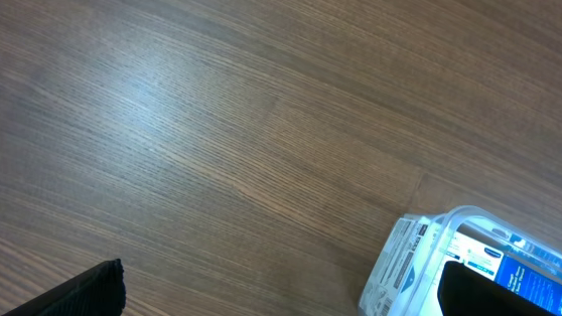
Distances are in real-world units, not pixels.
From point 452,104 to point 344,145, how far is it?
4.86 inches

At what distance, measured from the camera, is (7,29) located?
0.298m

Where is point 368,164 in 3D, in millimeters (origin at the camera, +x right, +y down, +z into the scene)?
(85, 6, 319)

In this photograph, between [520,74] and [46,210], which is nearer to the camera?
[46,210]

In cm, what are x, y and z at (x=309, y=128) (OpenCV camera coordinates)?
(2.8, -2.9, 31.6)

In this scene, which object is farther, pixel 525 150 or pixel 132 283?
pixel 525 150

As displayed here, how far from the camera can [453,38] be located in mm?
341

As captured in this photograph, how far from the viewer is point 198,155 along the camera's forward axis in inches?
11.96

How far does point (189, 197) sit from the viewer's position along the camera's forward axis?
0.300 m

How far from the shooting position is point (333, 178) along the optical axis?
31.4 cm

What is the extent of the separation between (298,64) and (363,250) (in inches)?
7.47

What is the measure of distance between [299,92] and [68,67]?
21.4 cm

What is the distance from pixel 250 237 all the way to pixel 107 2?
259 mm

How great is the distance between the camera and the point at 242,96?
0.313 meters

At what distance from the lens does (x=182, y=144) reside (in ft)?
0.995

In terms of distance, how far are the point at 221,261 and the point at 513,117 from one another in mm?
332

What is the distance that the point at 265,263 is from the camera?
0.301 meters

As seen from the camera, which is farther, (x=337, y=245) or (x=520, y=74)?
(x=520, y=74)

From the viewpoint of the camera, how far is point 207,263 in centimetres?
29.6

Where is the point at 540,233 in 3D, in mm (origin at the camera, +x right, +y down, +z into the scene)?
(268, 79, 330)

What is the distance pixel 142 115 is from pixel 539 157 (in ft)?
1.322
